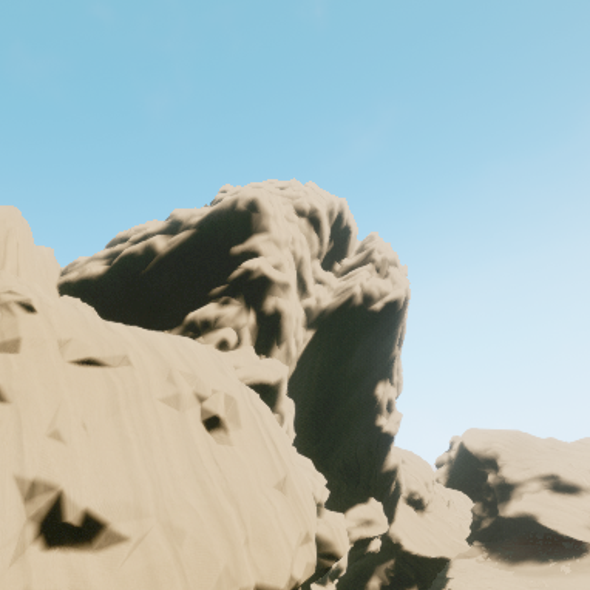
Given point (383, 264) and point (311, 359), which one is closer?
point (311, 359)

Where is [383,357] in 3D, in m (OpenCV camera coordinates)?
(7.79, 5.76, 45.86)

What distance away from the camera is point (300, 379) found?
1470 inches

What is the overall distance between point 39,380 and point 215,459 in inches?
217

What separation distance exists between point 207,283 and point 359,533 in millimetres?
23915

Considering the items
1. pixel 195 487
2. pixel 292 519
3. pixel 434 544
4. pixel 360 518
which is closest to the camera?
pixel 195 487

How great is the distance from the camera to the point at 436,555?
151 feet

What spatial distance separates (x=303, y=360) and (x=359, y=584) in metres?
24.1

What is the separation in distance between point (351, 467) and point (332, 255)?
18912 mm

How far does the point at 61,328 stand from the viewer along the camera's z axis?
13.9 metres

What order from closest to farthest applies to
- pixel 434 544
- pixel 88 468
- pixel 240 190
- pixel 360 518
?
1. pixel 88 468
2. pixel 240 190
3. pixel 360 518
4. pixel 434 544

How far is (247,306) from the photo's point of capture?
3090 centimetres

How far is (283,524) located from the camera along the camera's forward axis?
45.2 feet

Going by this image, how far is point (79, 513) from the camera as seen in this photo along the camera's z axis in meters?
10.2

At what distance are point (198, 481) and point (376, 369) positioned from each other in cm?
3360

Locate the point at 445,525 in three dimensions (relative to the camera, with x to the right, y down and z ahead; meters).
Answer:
(14.74, 23.17, 51.05)

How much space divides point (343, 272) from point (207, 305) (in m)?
18.3

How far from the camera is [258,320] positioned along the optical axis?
3131 centimetres

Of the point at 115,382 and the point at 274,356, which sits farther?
the point at 274,356

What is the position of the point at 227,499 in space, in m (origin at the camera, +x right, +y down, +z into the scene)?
(-1.85, 5.51, 13.06)

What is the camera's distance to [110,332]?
15305 millimetres

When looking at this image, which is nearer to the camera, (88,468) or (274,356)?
(88,468)

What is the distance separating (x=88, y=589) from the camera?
9.60m
